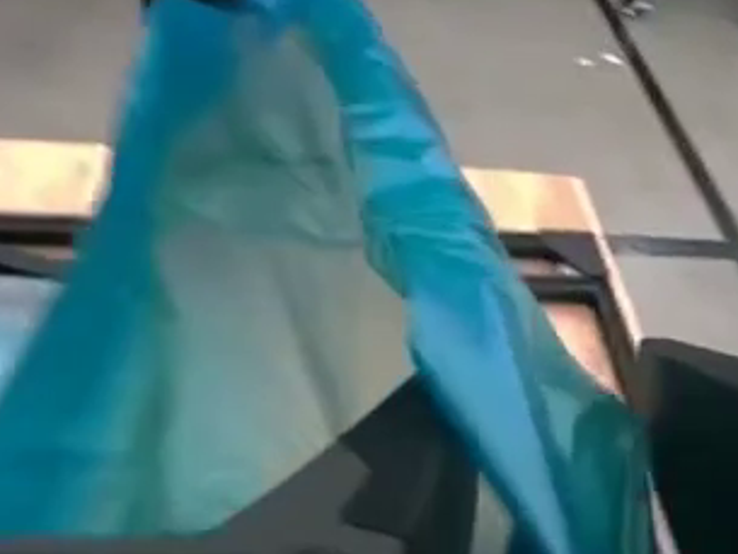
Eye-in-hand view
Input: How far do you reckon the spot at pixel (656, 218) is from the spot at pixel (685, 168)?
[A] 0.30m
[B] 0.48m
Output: A
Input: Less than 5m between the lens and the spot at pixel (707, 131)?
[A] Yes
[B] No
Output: A
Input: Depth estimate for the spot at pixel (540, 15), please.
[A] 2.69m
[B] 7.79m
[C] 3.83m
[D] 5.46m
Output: A
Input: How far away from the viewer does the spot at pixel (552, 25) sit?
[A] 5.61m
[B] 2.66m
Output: B
